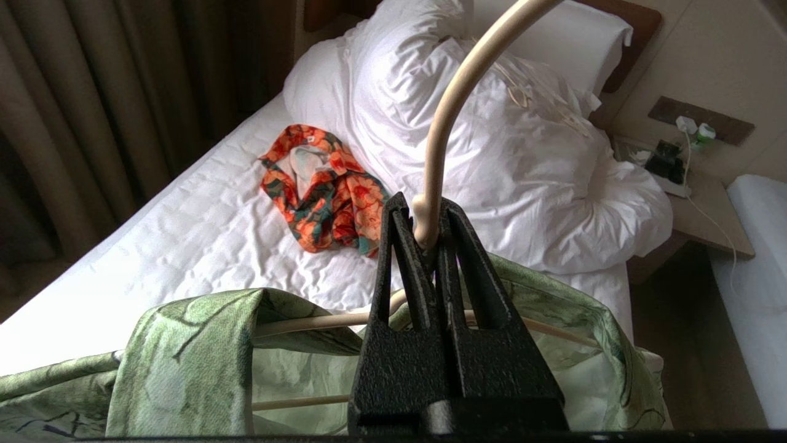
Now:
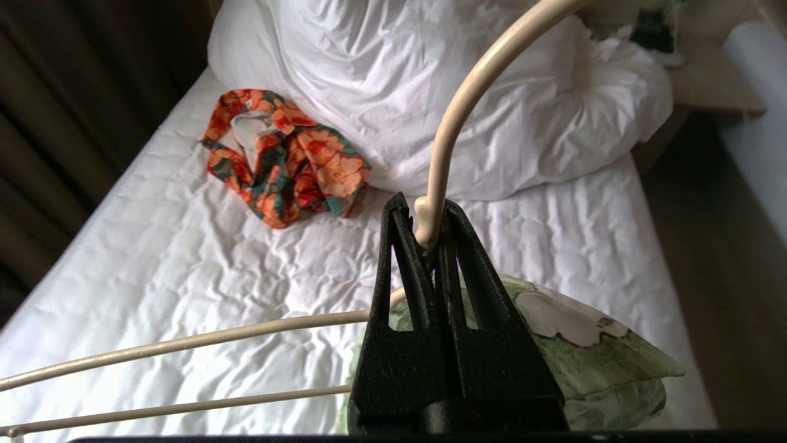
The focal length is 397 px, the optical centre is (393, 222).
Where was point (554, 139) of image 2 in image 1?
[562, 236]
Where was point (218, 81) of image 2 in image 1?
[287, 112]
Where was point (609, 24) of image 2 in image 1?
[630, 145]
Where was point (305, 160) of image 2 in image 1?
[348, 200]
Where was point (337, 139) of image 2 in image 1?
[378, 189]
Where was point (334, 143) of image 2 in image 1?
[375, 192]
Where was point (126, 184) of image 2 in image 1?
[188, 180]
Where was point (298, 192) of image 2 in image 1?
[336, 225]
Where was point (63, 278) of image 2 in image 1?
[118, 247]
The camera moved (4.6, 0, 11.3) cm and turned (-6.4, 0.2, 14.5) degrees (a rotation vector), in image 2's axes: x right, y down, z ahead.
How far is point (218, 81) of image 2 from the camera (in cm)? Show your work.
In image 1: (287, 112)
Lens distortion: small
With the camera's turn undone = (287, 112) rotated by (6.4, -0.2, -14.5) degrees = (251, 95)
Parallax in x = 251 - 218 = 33 px
Pixels from centre = 251 - 393 = -142 px
Depth = (focal length * move right - pixels from centre * move ahead) / parallax = (397 * 4.6 - (-142) * 11.3) / 33 = (1826.2 - (-1604.6)) / 33 = 3430.8 / 33 = 104.0 cm
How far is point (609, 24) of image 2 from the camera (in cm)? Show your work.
In image 1: (630, 145)
Lens distortion: small
With the camera's turn undone = (630, 145) rotated by (6.4, -0.2, -14.5) degrees = (603, 39)
Parallax in y = 39 - 24 = 15 px
Pixels from centre = 39 - 222 = -183 px
Depth = (focal length * move down - pixels from centre * move ahead) / parallax = (397 * 0 - (-183) * 11.3) / 15 = (0 - (-2067.9)) / 15 = 2067.9 / 15 = 137.9 cm
